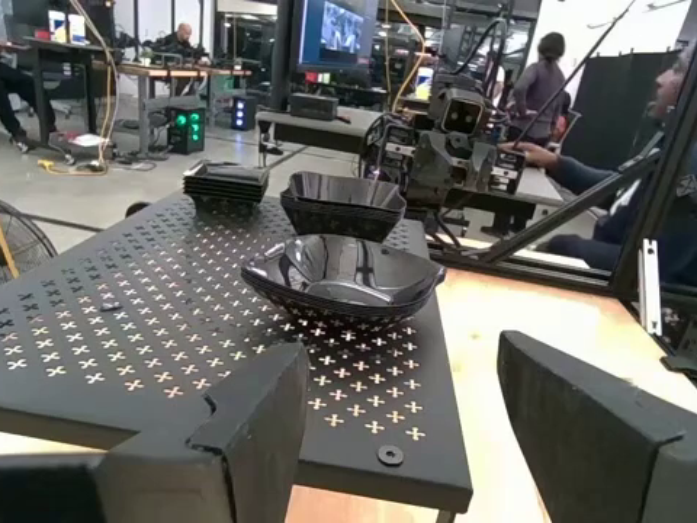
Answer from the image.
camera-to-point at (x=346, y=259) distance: 28 cm
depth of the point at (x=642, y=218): 71 cm
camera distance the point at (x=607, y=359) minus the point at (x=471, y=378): 8 cm
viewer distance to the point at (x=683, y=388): 55 cm
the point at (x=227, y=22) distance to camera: 491 cm
